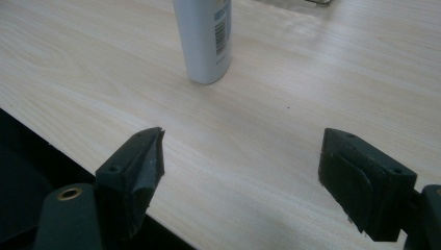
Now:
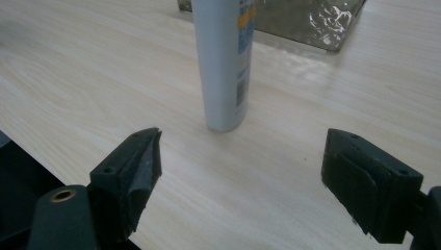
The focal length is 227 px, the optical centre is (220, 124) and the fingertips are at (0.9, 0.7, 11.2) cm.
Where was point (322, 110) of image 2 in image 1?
[310, 62]
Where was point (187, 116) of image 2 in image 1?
[169, 70]
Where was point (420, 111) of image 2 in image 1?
[408, 60]
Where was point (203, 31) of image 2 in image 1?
out of view
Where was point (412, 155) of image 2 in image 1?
[396, 101]
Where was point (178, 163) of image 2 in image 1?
[159, 115]
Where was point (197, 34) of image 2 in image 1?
out of view
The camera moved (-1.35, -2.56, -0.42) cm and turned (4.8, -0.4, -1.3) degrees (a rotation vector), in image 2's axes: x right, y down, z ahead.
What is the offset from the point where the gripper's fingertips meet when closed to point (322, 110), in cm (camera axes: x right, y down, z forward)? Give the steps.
In image 1: (310, 62)
Lens distortion: small
With the camera's turn undone = (310, 62) rotated by (-4.8, 0.4, 1.3) degrees = (311, 84)
Shift in y = 84 − 110 = -26 px
Pixels from centre = 84 − 124 = -40 px
Depth = (focal length × move down − pixels from centre × move ahead) / shift = (227 × (-2.56) − (-40) × (-0.42)) / (-26) = (-581.12 − 16.8) / (-26) = -597.92 / (-26) = 23.0 cm
Right of the camera ≈ 10.5 cm
Down from the camera ≈ -1.4 cm
From the fingertips = (right, down, depth) − fingertips = (10.5, -1.4, 23.0) − (0.9, 0.7, 11.2) = (9.6, -2.1, 11.8) cm
Is that point where the fingertips would close? no
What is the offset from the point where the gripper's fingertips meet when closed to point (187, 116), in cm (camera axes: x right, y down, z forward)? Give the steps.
In image 1: (169, 70)
Lens distortion: small
With the camera's turn undone = (169, 70) rotated by (-4.8, 0.4, 1.3) degrees = (172, 89)
Shift in y = 89 − 116 = -27 px
Pixels from centre = 89 − 124 = -35 px
Depth = (focal length × move down − pixels from centre × move ahead) / shift = (227 × (-2.56) − (-35) × (-0.42)) / (-27) = (-581.12 − 14.7) / (-27) = -595.82 / (-27) = 22.1 cm
Right of the camera = (x − centre x) × depth / focal length = (187 − 220) × 22.1 / 227 = -3.2 cm
Down from the camera = (y − centre y) × depth / focal length = (116 − 124) × 22.1 / 227 = -0.8 cm
From the fingertips = (right, down, depth) − fingertips = (-3.2, -0.8, 22.1) − (0.9, 0.7, 11.2) = (-4.1, -1.5, 10.9) cm
Is that point where the fingertips would close? no
